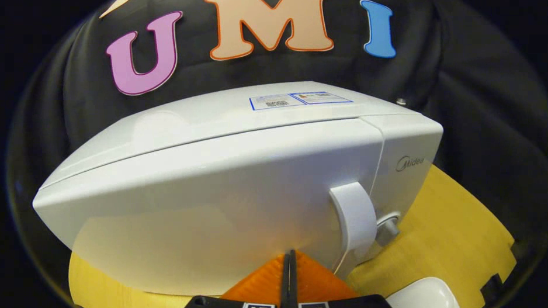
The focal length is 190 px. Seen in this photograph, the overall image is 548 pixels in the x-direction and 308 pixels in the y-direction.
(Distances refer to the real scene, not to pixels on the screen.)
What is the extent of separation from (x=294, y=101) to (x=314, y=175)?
0.096 metres

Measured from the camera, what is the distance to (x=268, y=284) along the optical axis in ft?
0.272

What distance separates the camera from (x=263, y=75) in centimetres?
51.0

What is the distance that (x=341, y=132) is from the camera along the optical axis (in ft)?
0.313

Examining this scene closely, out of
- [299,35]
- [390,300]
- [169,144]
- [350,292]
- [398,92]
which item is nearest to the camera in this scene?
[350,292]

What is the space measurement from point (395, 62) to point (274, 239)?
2.522 ft

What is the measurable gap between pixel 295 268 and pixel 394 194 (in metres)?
0.103

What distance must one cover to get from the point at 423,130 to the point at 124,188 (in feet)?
0.637

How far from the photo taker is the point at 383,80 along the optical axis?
1.834ft

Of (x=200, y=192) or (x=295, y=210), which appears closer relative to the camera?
(x=200, y=192)

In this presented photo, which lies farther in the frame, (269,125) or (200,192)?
(269,125)

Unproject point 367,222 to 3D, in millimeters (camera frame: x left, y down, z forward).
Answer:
(-56, 46, 94)

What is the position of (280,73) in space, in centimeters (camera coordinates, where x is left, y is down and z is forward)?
(-1.7, -27.6, 51.3)

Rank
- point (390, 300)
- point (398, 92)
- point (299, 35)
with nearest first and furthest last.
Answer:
point (390, 300) → point (299, 35) → point (398, 92)

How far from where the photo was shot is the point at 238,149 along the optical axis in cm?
8.6

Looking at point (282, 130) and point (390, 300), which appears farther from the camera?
point (390, 300)

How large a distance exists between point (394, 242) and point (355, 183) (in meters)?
0.274

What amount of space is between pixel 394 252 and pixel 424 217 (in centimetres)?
13.5

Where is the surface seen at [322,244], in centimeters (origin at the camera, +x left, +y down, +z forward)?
(-4.0, 8.5, 13.5)

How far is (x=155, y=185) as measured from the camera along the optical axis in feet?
0.255

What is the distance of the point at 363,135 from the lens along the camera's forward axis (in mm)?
95

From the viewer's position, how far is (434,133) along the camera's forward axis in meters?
0.107

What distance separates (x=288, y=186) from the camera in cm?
9.5
